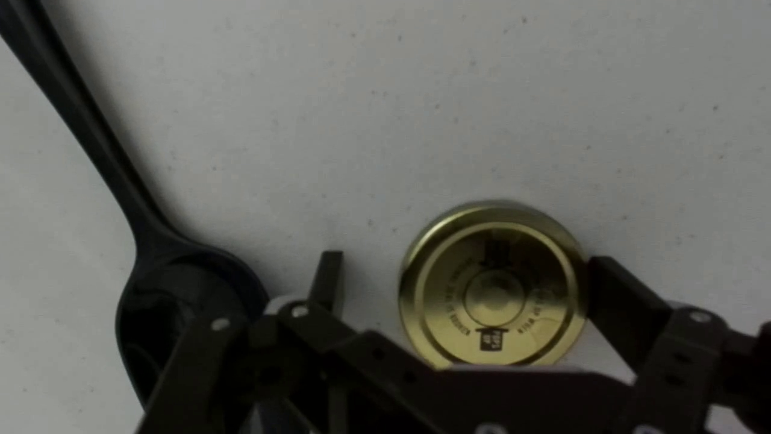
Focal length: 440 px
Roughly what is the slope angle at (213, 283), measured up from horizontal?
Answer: 24°
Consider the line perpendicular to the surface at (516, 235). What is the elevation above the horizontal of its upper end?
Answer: 87°
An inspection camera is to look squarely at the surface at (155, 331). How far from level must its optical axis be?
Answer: 75°
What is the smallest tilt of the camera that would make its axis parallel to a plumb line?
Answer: 11°
